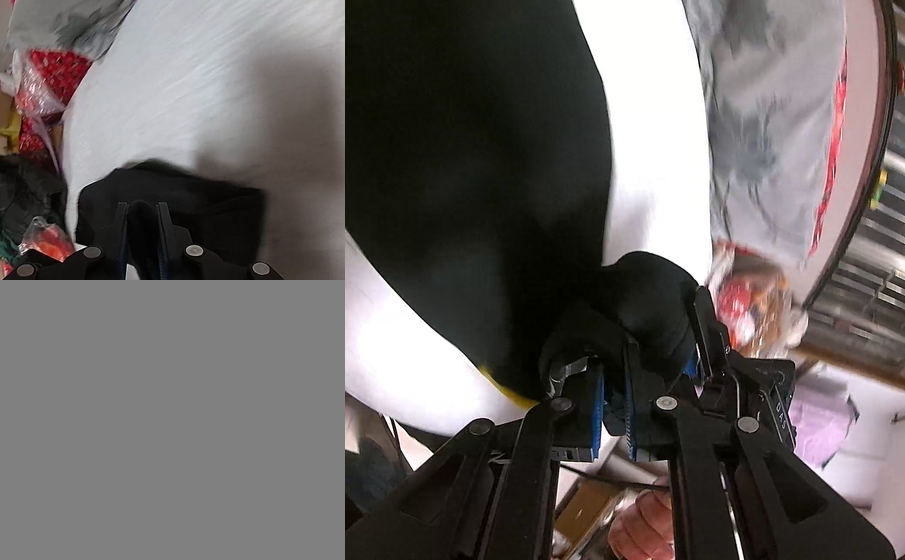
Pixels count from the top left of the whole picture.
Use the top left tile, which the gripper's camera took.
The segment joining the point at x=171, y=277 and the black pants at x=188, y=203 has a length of 14.4 centimeters.
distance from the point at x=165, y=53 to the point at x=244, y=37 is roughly 12.6 centimeters
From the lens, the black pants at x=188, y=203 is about 21.3 centimeters away.
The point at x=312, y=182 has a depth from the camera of 13.4 centimeters.
